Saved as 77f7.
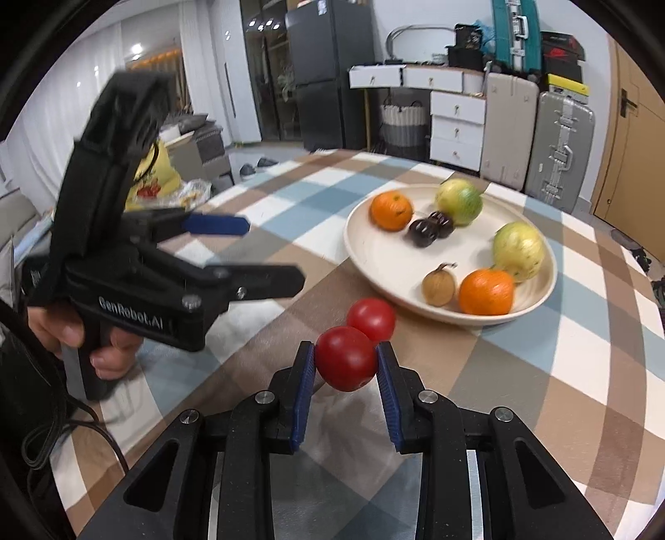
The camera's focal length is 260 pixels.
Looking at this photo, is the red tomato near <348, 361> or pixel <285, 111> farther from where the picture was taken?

pixel <285, 111>

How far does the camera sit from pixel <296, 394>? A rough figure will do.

~8 cm

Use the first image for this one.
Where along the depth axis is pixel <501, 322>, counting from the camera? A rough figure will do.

~14 cm

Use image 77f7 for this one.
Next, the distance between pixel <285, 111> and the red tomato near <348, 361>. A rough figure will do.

~265 cm

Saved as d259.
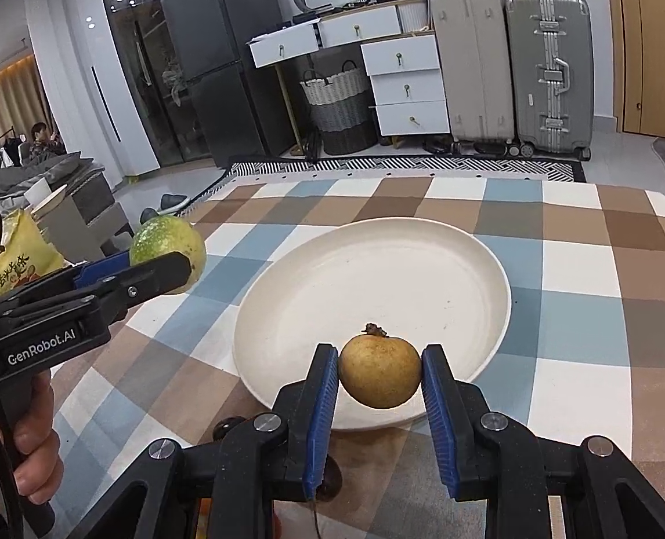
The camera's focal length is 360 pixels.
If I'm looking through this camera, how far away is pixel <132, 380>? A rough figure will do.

~28 cm

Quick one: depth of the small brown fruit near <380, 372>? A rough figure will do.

~11 cm

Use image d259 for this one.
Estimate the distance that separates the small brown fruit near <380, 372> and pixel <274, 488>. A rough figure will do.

~5 cm

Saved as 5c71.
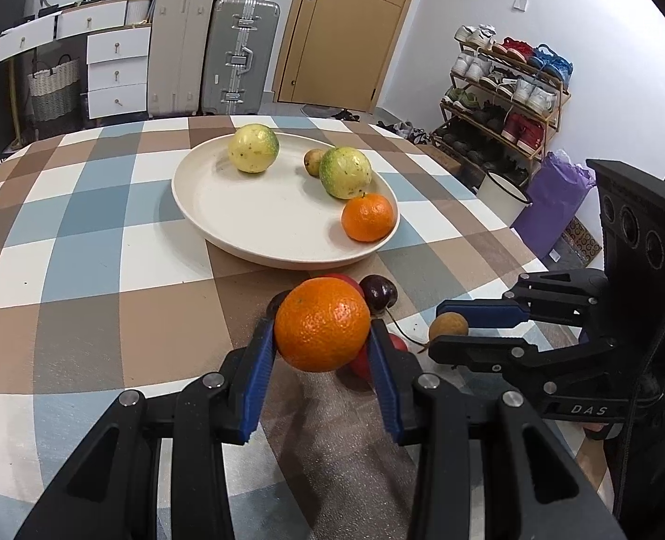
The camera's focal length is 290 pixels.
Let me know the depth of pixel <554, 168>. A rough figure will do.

~94 cm

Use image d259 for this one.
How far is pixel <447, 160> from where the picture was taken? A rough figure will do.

~145 cm

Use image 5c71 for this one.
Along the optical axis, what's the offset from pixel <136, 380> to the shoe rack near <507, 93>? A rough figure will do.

~89 cm

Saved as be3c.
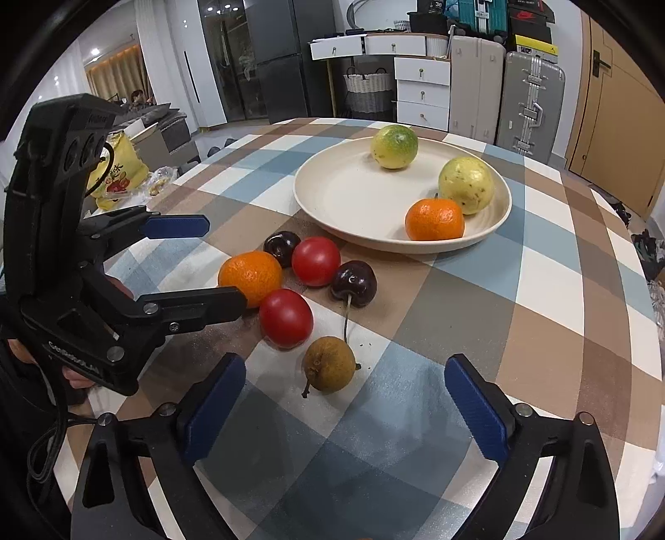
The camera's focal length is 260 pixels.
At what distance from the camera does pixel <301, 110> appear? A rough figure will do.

~162 cm

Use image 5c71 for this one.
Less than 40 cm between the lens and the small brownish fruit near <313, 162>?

yes

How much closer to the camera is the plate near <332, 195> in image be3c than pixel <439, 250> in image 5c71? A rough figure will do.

4 cm

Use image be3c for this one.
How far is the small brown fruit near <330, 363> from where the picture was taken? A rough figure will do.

~11 cm

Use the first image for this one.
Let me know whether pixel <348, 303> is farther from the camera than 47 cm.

no

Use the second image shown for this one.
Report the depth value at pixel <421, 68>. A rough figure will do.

~131 cm

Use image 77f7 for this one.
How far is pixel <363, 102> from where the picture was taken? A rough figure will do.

~157 cm

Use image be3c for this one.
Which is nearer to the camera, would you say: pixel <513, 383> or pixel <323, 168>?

pixel <513, 383>

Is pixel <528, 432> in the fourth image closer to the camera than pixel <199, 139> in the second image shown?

yes

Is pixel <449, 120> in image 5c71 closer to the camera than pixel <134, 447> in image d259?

no

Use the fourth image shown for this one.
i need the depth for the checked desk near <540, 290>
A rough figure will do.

~15 cm

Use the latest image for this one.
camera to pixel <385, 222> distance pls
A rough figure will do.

~20 cm

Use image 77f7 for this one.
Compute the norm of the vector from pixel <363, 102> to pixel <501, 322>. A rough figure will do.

~203 cm

